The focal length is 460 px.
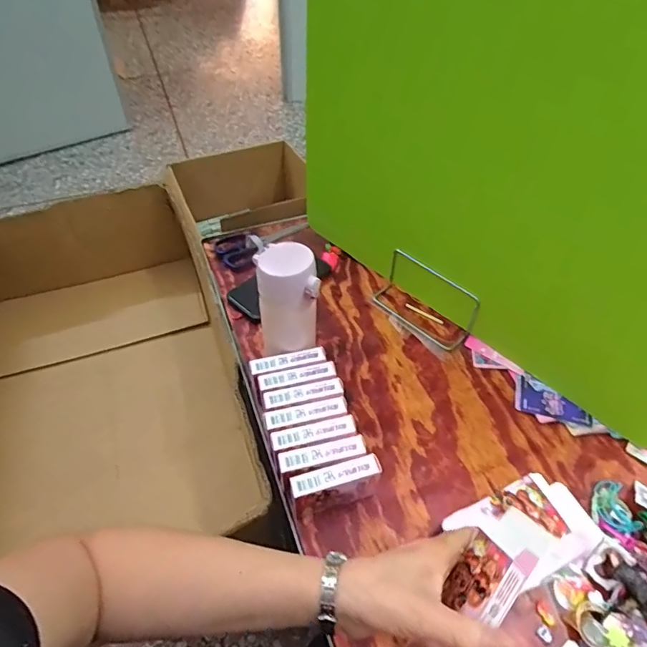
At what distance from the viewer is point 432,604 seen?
0.30m

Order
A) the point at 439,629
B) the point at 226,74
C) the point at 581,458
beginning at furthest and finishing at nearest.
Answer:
the point at 226,74 > the point at 581,458 > the point at 439,629

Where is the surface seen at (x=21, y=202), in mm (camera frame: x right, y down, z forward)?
(-1144, -459, 1757)

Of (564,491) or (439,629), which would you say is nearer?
(439,629)

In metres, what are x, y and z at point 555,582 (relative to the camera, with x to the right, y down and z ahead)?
(0.230, 0.258, 0.462)

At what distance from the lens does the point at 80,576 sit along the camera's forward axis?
0.33 m

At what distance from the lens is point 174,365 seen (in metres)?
0.94

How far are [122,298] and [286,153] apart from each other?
64.5 centimetres

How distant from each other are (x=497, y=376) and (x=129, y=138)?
1.93 meters

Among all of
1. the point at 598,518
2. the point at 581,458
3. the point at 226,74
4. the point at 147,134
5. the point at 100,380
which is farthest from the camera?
the point at 226,74

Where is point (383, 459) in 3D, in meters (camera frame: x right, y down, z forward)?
(0.072, 0.162, 0.552)

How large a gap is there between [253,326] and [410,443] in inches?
11.05

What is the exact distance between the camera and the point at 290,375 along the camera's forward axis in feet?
1.81

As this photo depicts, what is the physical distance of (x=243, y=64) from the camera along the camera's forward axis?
2589 millimetres

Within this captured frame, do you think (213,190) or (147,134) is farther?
(147,134)

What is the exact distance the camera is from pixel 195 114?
2243mm

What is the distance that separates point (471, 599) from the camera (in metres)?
0.34

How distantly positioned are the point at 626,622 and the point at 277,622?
33.2cm

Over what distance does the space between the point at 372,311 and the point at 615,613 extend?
1.471 ft

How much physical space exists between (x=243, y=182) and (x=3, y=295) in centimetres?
65.6

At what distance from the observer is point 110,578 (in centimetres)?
32.8

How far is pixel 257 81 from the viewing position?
2486 mm

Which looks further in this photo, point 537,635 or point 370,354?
point 370,354
